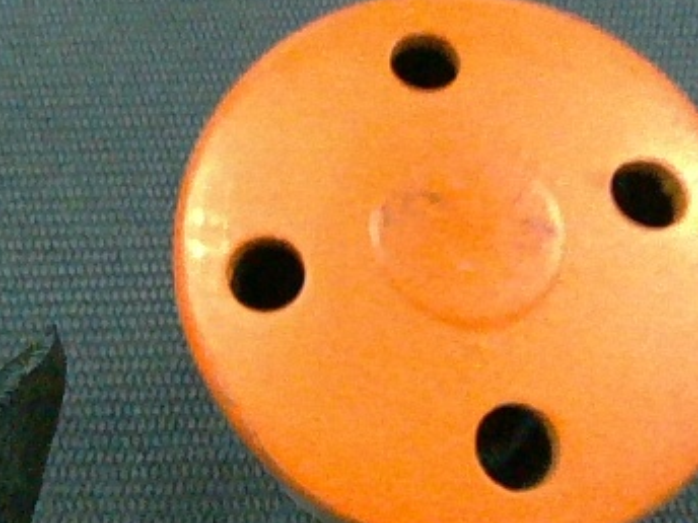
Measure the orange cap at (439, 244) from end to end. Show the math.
Physical span ≈ 5.4 cm
Edges: (259, 64), (680, 485)
Apparent span = √((680 − 259)² + (485 − 64)²) = 595 px
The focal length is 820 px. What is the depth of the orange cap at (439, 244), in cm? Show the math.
Distance = focal length × physical span / apparent span = 820 × 5.4 / 595 = 7.4 cm
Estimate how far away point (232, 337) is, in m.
0.07
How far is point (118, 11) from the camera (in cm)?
16.9
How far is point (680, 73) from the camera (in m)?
0.16
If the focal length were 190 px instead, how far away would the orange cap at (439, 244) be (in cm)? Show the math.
Distance = focal length × physical span / apparent span = 190 × 5.4 / 595 = 1.7 cm
